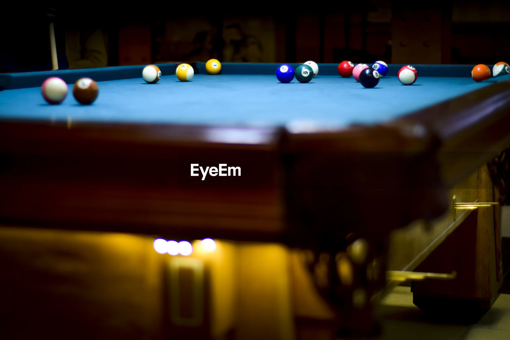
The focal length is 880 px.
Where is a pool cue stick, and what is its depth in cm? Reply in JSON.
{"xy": [53, 47], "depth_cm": 375.8}
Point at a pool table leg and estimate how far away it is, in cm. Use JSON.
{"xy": [466, 263], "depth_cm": 327.6}
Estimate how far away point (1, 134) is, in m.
1.85
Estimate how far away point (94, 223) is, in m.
1.80
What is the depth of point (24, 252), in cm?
210.6
